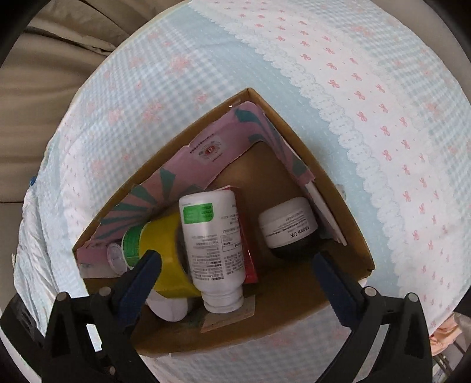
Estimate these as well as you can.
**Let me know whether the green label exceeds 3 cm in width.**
no

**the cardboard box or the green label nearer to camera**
the cardboard box

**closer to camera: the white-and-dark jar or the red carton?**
the white-and-dark jar

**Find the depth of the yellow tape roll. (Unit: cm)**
roughly 14.3 cm

